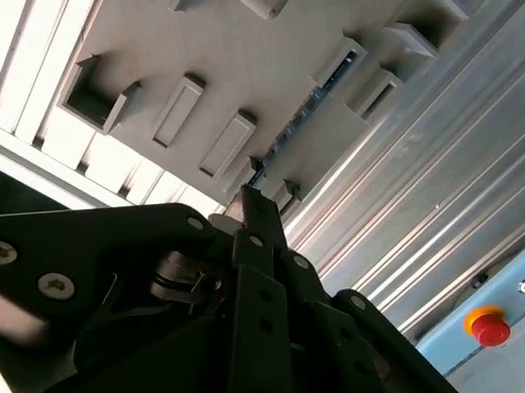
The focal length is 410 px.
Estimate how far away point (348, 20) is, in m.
0.277
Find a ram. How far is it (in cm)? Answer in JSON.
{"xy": [333, 77], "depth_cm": 27.7}
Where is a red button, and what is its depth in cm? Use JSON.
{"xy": [490, 325], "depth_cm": 36.0}
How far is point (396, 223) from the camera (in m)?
0.366
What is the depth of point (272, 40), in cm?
28.4
